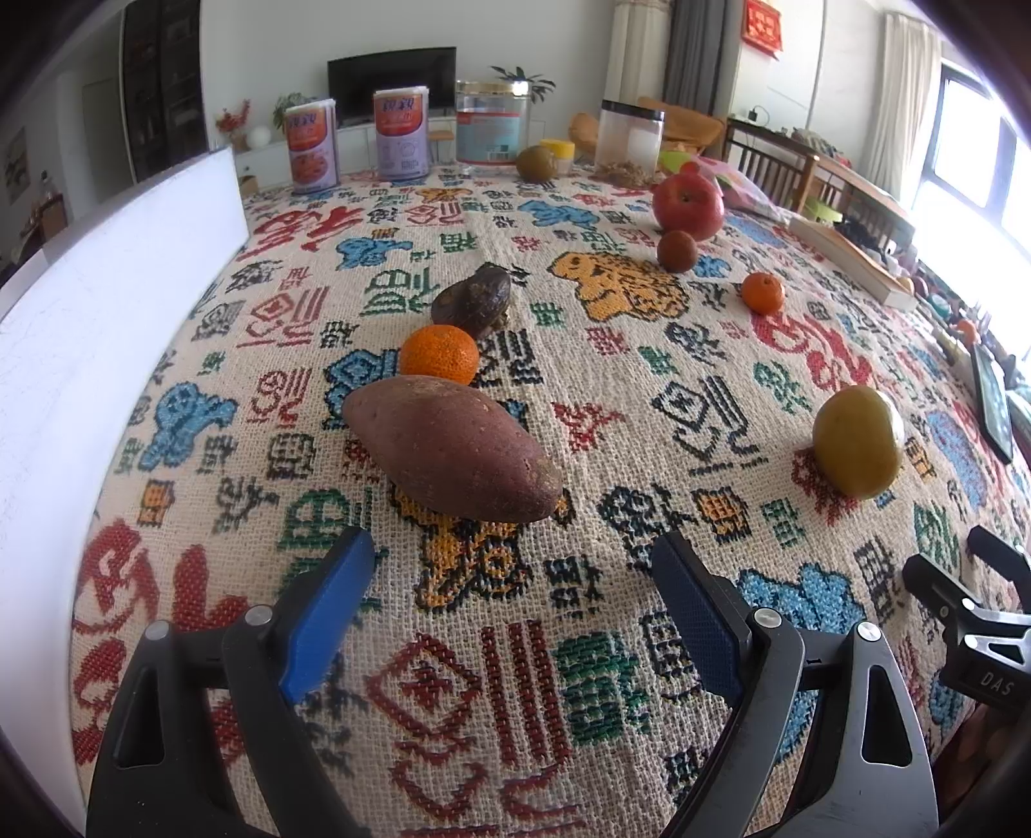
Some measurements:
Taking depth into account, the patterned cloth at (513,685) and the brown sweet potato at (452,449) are 6.9 centimetres apart.
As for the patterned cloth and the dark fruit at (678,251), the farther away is the dark fruit.
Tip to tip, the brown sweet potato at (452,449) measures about 6.1 centimetres.
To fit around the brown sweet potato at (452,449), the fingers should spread 3.7 centimetres.
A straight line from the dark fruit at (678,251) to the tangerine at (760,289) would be 6.6 centimetres long.
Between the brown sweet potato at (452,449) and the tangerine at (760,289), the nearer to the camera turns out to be the brown sweet potato.
